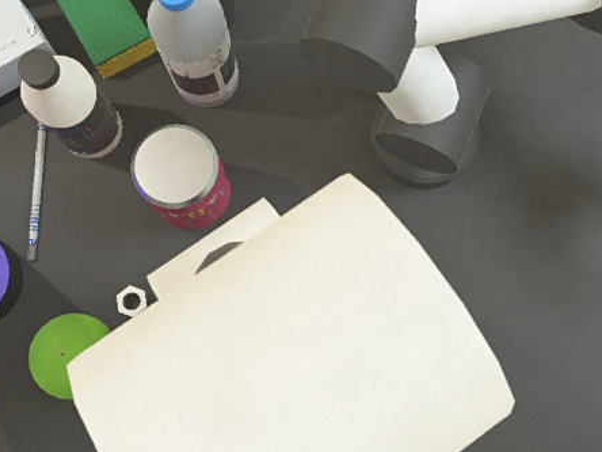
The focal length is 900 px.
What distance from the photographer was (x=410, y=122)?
0.753 metres

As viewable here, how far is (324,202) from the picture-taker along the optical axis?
0.875 ft

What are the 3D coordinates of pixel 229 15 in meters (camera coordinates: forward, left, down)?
(0.885, 0.070, -0.207)

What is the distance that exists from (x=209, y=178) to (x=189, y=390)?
0.536m

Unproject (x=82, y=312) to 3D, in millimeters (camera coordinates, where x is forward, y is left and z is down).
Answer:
(860, 204, 81)

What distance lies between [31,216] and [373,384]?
27.17 inches

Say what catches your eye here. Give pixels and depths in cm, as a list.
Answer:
- can [181, 177]: 76.8 cm
- bottle [68, 103]: 75.6 cm
- nut [126, 295]: 85.3 cm

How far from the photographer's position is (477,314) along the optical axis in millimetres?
850

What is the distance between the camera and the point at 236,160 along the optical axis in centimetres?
88.3

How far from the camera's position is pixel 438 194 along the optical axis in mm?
872

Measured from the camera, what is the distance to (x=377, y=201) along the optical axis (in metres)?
0.255

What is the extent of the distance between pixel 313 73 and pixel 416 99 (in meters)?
0.205

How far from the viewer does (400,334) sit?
0.785 feet

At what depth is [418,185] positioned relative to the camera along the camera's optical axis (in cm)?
85.4
